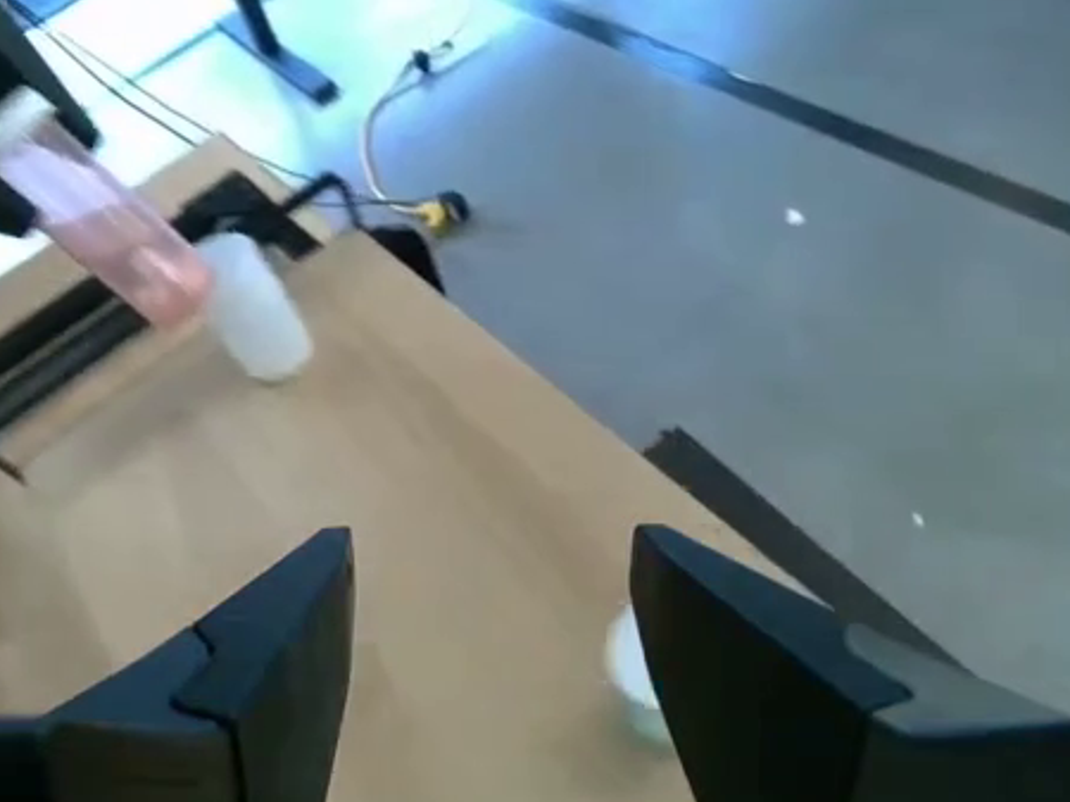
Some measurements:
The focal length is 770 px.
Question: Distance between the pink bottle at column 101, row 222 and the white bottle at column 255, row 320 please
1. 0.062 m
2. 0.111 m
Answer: 2

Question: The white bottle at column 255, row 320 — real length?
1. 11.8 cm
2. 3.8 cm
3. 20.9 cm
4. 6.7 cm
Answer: 4

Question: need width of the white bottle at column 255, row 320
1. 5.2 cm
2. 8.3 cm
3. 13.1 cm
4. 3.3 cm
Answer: 4

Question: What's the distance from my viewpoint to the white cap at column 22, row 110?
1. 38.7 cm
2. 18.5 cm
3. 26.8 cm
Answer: 2

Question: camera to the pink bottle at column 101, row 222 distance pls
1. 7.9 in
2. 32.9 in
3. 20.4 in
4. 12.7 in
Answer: 1

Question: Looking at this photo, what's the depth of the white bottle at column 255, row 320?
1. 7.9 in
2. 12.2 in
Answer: 2

